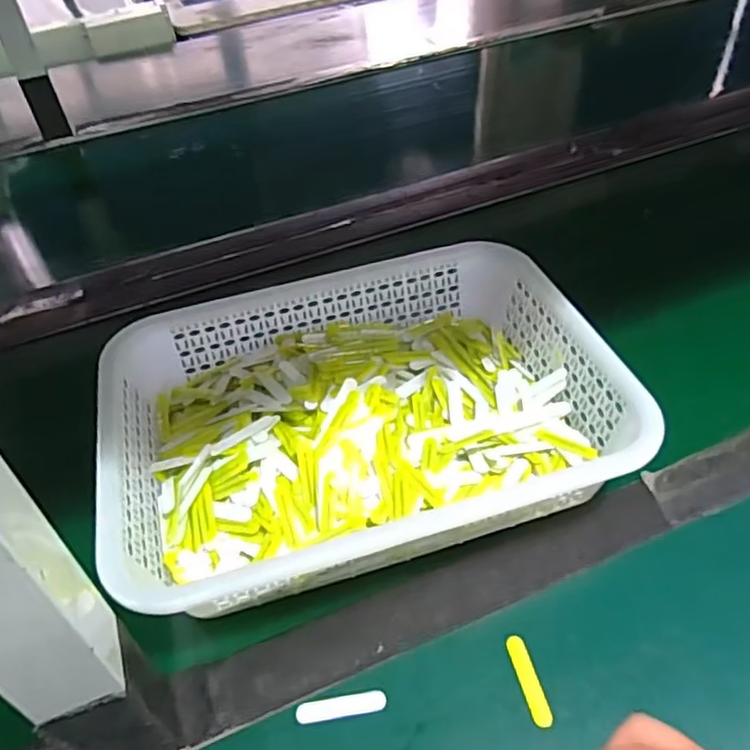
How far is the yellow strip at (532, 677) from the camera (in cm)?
38.0
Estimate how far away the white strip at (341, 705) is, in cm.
37.5
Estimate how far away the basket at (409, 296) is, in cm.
49.6
